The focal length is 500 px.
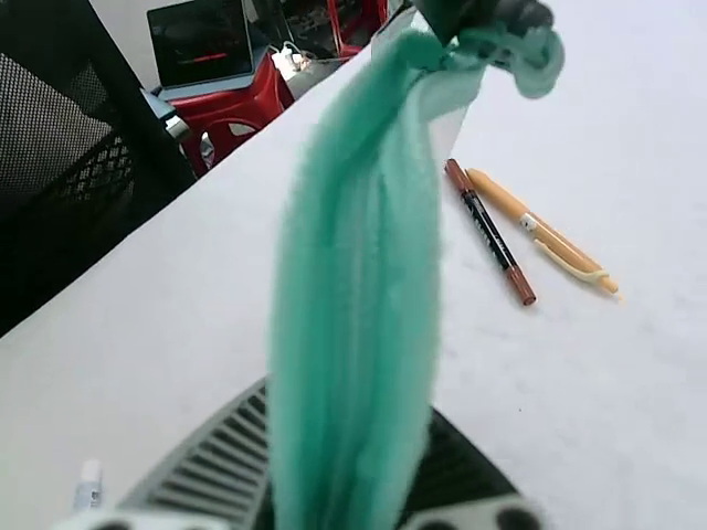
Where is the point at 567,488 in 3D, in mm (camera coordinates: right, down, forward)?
(101, 107, 239)

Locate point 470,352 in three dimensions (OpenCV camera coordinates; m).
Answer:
(0.069, 0.052, 0.296)

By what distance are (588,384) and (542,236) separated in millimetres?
104

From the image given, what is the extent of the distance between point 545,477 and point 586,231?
0.534 ft

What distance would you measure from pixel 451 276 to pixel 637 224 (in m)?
0.122

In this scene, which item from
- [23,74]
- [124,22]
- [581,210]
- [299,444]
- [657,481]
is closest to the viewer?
[299,444]

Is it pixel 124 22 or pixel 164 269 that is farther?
pixel 124 22

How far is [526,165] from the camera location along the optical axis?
381 millimetres

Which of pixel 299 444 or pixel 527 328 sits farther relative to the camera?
pixel 527 328

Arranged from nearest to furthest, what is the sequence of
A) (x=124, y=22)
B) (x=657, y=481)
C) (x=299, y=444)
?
(x=299, y=444)
(x=657, y=481)
(x=124, y=22)

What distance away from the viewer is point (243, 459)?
0.301 feet

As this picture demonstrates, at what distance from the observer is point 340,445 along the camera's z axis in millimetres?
91

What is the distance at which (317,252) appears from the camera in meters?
0.091

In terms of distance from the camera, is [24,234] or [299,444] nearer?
[299,444]

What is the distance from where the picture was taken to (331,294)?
0.091 m

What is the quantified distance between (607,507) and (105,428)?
294 millimetres

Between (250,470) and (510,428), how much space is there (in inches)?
7.98

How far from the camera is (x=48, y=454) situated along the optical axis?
0.324 metres

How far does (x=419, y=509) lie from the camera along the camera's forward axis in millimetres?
83

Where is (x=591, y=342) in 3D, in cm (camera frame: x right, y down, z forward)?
(13.4, 4.4, 28.4)

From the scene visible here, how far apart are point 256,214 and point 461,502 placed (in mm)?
364

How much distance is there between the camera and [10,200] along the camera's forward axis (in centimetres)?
63.5

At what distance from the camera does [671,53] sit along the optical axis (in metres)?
0.430
